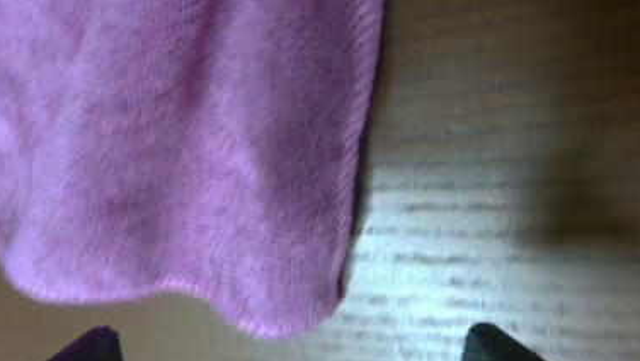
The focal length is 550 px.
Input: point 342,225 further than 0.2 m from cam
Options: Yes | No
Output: No
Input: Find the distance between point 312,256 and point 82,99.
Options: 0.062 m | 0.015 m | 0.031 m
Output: 0.062 m
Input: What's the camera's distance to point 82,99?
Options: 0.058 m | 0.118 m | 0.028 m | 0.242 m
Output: 0.118 m
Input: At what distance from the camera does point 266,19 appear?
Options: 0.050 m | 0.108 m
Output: 0.108 m
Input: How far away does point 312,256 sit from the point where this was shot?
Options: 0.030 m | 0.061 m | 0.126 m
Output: 0.126 m
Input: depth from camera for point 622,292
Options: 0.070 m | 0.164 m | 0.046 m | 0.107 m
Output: 0.107 m
